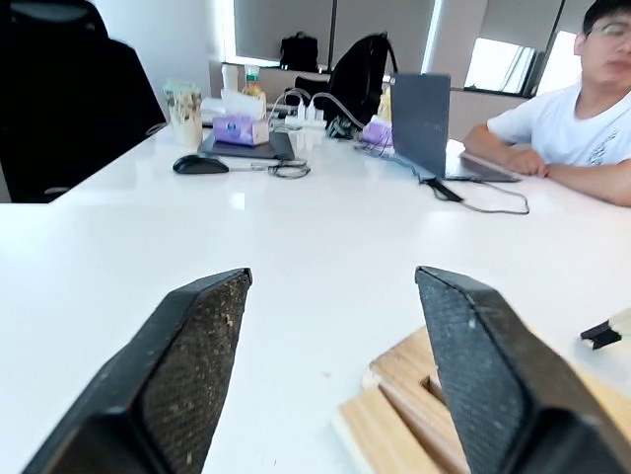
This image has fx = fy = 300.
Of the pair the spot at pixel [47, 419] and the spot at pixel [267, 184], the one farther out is the spot at pixel [267, 184].
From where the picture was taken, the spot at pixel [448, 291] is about 79 mm away.
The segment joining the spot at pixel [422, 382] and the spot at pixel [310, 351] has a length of 90 mm.
